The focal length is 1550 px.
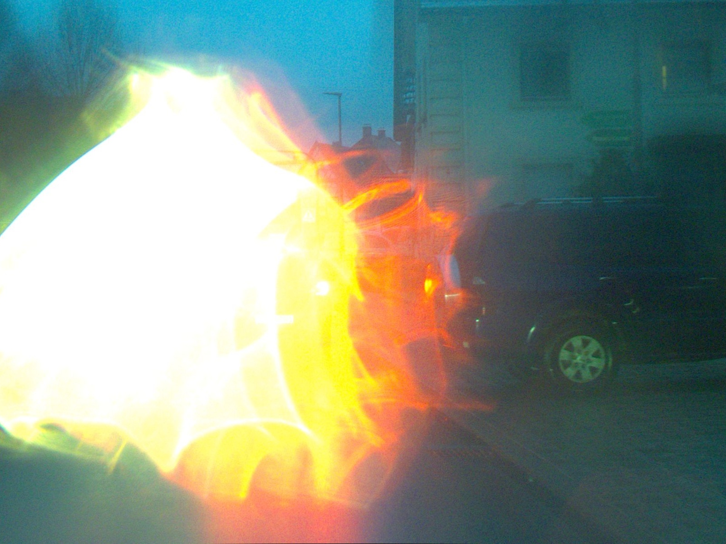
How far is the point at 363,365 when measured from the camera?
21178mm

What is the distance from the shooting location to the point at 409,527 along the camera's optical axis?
8.32 m

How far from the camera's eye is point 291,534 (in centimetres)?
809

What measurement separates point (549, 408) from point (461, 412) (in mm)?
815

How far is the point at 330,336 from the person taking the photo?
69.5 feet

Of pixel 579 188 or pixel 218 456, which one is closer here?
pixel 218 456

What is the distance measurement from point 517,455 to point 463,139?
23028 mm

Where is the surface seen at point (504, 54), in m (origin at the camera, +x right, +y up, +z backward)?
(3.09, 4.73, -34.05)

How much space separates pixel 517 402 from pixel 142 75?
53228mm

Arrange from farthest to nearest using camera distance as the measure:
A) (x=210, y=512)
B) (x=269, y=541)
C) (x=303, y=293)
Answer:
(x=303, y=293), (x=210, y=512), (x=269, y=541)

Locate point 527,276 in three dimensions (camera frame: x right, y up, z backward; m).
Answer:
(1.54, -0.04, -14.65)

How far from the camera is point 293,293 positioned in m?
21.2

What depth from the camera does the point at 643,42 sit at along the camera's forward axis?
3407cm

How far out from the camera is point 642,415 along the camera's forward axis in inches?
526

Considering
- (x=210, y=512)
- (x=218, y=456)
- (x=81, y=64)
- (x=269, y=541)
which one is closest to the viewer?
(x=269, y=541)

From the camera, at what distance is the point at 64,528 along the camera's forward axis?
810cm

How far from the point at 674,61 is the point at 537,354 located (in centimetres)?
2084

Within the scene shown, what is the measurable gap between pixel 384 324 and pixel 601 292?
6.97 m

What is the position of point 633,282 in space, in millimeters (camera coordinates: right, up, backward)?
(2553, -98, -14729)

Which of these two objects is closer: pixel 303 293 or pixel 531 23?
pixel 303 293

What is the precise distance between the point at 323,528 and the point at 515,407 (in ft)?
21.6

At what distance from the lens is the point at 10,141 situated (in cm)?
2980

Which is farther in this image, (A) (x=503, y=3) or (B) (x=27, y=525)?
(A) (x=503, y=3)
